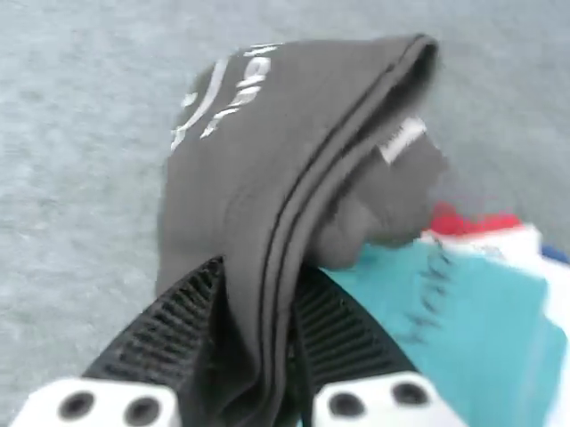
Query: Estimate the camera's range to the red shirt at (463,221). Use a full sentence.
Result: From the viewpoint of this photo, the red shirt at (463,221) is 243 mm away.
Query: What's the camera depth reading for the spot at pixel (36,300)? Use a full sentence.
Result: The camera sees the spot at pixel (36,300) at a depth of 253 mm.
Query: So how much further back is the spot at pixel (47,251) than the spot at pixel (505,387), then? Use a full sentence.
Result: In this image, the spot at pixel (47,251) is behind the spot at pixel (505,387) by roughly 59 mm.
